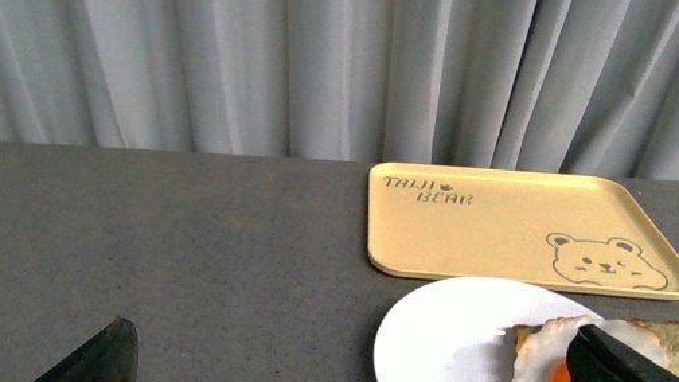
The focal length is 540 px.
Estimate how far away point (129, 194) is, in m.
0.656
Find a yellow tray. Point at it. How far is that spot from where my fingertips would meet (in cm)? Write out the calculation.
Where the fingertips would meet: pixel (347, 338), depth: about 10.2 cm
Yellow tray: pixel (560, 232), depth: about 58.3 cm
Ahead = object depth - fingertip depth = 58.3 - 10.2 = 48.1 cm
Right of the fingertips: about 27.4 cm
Down from the fingertips: about -1.5 cm
Distance = sqrt(ahead^2 + right^2 + down^2) = sqrt(48.1^2 + 27.4^2 + (-1.5)^2) = 55.4 cm
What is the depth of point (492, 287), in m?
0.459
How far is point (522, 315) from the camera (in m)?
0.448
